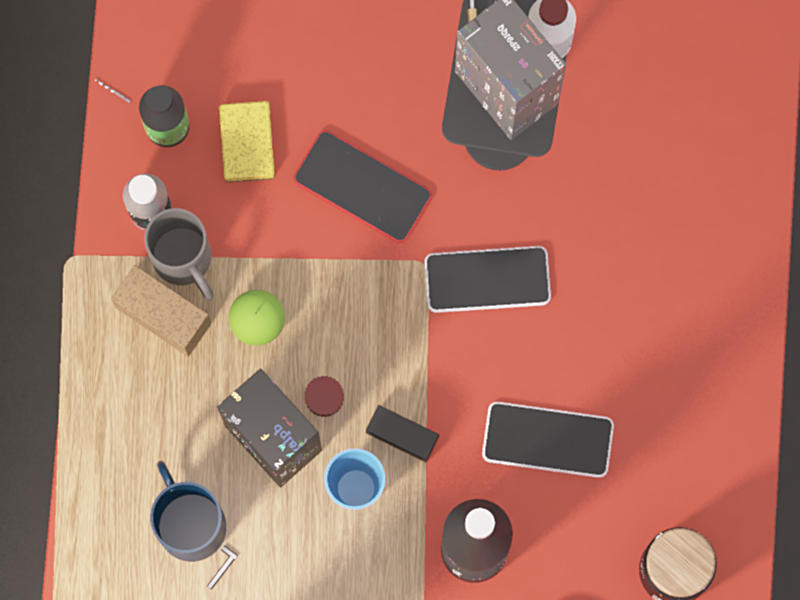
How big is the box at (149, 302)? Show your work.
Physical size ≈ 10.9 cm
Edges: (121, 284), (201, 337)
Apparent size = √((201 - 121)² + (337 - 284)²) = 96 px
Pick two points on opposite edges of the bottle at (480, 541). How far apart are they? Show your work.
Physical size ≈ 7.4 cm
Edges: (442, 541), (511, 541)
Apparent size = 511 - 442 = 69 px
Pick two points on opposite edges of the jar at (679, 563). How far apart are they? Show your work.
Physical size ≈ 8.6 cm
Edges: (639, 563), (716, 563)
Apparent size = 716 - 639 = 77 px
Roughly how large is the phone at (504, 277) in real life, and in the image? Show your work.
Physical size ≈ 14.0 cm
Edges: (426, 283), (548, 275)
Apparent size = √((548 - 426)² + (283 - 275)²) = 122 px
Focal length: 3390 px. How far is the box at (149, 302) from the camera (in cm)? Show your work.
Depth = focal length · physical size / apparent size = 3390 · 10.9 / 96 = 384.9 cm
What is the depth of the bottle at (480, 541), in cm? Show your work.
Depth = focal length · physical size / apparent size = 3390 · 7.4 / 69 = 363.6 cm
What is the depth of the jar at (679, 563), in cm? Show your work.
Depth = focal length · physical size / apparent size = 3390 · 8.6 / 77 = 378.6 cm
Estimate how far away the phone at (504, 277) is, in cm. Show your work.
Depth = focal length · physical size / apparent size = 3390 · 14.0 / 122 = 389.0 cm
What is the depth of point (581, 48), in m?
3.948
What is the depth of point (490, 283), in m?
3.893
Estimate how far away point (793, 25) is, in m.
3.952
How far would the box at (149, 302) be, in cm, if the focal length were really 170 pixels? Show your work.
Depth = focal length · physical size / apparent size = 170 · 10.9 / 96 = 19.3 cm
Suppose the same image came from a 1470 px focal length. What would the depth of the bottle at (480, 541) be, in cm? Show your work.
Depth = focal length · physical size / apparent size = 1470 · 7.4 / 69 = 157.7 cm
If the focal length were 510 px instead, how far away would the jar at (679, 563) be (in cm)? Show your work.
Depth = focal length · physical size / apparent size = 510 · 8.6 / 77 = 57.0 cm
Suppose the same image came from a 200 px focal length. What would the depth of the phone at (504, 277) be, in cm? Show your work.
Depth = focal length · physical size / apparent size = 200 · 14.0 / 122 = 23.0 cm
